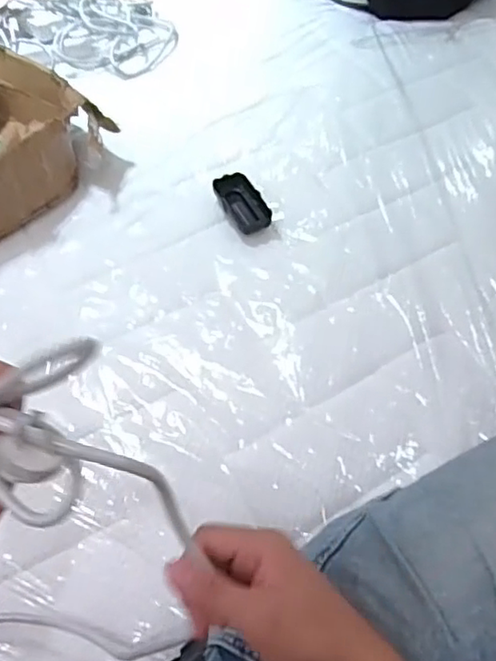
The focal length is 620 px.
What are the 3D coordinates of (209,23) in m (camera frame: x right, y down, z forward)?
(-0.076, -0.602, 1.212)

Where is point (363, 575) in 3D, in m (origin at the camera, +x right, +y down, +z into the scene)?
(0.078, 0.165, 0.426)

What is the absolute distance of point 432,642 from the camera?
397mm

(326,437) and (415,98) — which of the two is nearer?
(326,437)

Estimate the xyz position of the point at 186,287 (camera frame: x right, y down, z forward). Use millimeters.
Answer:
(-79, -56, 806)

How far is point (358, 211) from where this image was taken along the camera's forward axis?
86.6 centimetres

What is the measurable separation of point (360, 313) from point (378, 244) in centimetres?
11.9

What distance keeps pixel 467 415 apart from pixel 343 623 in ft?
1.154

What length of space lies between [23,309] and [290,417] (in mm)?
380

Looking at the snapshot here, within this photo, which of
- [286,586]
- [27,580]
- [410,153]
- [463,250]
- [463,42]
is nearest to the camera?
[286,586]

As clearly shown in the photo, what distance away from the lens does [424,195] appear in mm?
874

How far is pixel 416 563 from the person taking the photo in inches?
16.37

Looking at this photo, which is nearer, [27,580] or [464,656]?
[464,656]

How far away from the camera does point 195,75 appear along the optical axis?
1.105m

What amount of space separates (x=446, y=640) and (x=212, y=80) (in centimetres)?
96.0

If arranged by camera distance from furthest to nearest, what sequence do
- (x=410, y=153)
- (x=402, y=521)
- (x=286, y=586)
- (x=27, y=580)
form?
(x=410, y=153), (x=27, y=580), (x=402, y=521), (x=286, y=586)

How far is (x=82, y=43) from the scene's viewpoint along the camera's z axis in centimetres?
115.4

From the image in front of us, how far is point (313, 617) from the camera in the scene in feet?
1.225

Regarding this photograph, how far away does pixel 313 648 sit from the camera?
362mm

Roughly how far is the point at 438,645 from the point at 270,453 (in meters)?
0.286

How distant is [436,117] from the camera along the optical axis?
97.8 cm

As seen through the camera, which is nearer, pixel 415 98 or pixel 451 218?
pixel 451 218

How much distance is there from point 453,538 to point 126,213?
2.132ft
